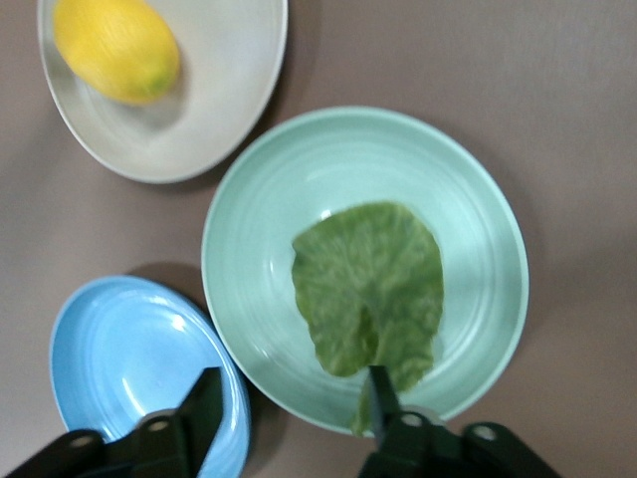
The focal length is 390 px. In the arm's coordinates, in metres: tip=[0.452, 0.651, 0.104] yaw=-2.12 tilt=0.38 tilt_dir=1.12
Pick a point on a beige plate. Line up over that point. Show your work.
Beige plate: pixel (224, 90)
Going straight down, the gripper lands at: (348, 320)
Offset right in the picture ≈ -0.089 m
Offset up in the picture ≈ 0.146 m
Picture right, in the arm's axes = (cos(yaw), sin(yaw)) = (cos(-2.12), sin(-2.12)) = (-0.522, -0.853)
Picture up, in the arm's axes = (-sin(yaw), cos(yaw)) = (0.853, -0.522)
Move = offset right × picture right + offset up × picture up = -0.089 × (-0.522, -0.853) + 0.146 × (0.853, -0.522) = (0.171, 0.000) m
New position = tip + move = (0.452, 0.651) + (0.171, 0.000) = (0.623, 0.651) m
Length of the move = √(0.171² + 0.000²) = 0.171 m
Lined up already (within 0.02 m)? 0.171 ≥ 0.02, so no
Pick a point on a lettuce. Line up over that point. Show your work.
Lettuce: pixel (373, 289)
Going straight down, the gripper lands at: (348, 320)
Offset right in the picture ≈ 0.014 m
Offset up in the picture ≈ 0.021 m
Picture right, in the arm's axes = (cos(yaw), sin(yaw)) = (cos(-2.12), sin(-2.12)) = (-0.522, -0.853)
Picture up, in the arm's axes = (-sin(yaw), cos(yaw)) = (0.853, -0.522)
Move = offset right × picture right + offset up × picture up = 0.014 × (-0.522, -0.853) + 0.021 × (0.853, -0.522) = (0.011, -0.023) m
New position = tip + move = (0.452, 0.651) + (0.011, -0.023) = (0.463, 0.628) m
Length of the move = √(0.011² + (-0.023)²) = 0.025 m
Lined up already (within 0.02 m)? 0.025 ≥ 0.02, so no
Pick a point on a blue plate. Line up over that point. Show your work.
Blue plate: pixel (120, 359)
Going straight down, the gripper lands at: (348, 320)
Offset right in the picture ≈ -0.207 m
Offset up in the picture ≈ -0.064 m
Picture right, in the arm's axes = (cos(yaw), sin(yaw)) = (cos(-2.12), sin(-2.12)) = (-0.522, -0.853)
Picture up, in the arm's axes = (-sin(yaw), cos(yaw)) = (0.853, -0.522)
Move = offset right × picture right + offset up × picture up = -0.207 × (-0.522, -0.853) + (-0.064) × (0.853, -0.522) = (0.053, 0.210) m
New position = tip + move = (0.452, 0.651) + (0.053, 0.210) = (0.505, 0.861) m
Length of the move = √(0.053² + 0.210²) = 0.217 m
Lined up already (within 0.02 m)? 0.217 ≥ 0.02, so no
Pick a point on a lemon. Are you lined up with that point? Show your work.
Lemon: pixel (114, 45)
Going straight down, the gripper lands at: (348, 320)
Offset right in the picture ≈ -0.128 m
Offset up in the picture ≈ 0.165 m
Picture right, in the arm's axes = (cos(yaw), sin(yaw)) = (cos(-2.12), sin(-2.12)) = (-0.522, -0.853)
Picture up, in the arm's axes = (-sin(yaw), cos(yaw)) = (0.853, -0.522)
Move = offset right × picture right + offset up × picture up = -0.128 × (-0.522, -0.853) + 0.165 × (0.853, -0.522) = (0.208, 0.023) m
New position = tip + move = (0.452, 0.651) + (0.208, 0.023) = (0.660, 0.674) m
Length of the move = √(0.208² + 0.023²) = 0.209 m
Lined up (within 0.02 m)? 0.209 ≥ 0.02, so no
